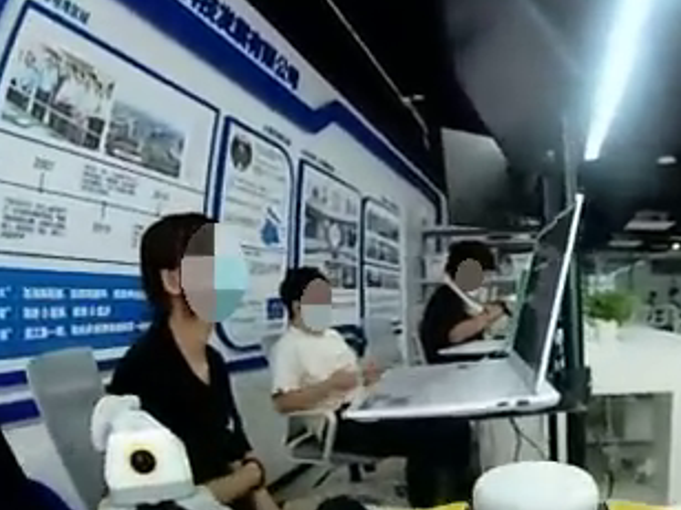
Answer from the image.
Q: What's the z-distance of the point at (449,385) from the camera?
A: 2.1 ft.
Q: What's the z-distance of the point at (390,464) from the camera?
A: 6.4 ft.
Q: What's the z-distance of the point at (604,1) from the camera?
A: 6.6 ft.
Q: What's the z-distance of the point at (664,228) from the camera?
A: 12.8 ft.
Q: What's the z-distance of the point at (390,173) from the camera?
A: 13.4 ft.
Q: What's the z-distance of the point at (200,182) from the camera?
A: 6.7 ft.
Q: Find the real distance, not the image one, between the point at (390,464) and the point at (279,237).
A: 4.4 ft.
